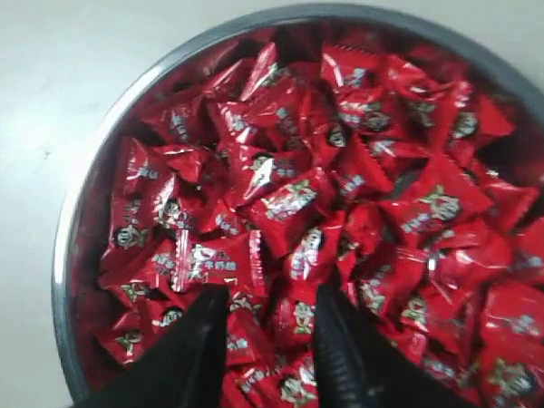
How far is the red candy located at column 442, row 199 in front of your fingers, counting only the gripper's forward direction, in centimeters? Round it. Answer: 7 cm
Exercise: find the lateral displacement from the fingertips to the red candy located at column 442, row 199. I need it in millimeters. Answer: 73 mm right
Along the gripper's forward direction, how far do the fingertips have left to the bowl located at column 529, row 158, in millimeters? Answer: 72 mm
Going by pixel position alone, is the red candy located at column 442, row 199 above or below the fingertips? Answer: above
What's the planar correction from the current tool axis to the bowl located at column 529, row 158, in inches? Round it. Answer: 4 in right and 1 in up
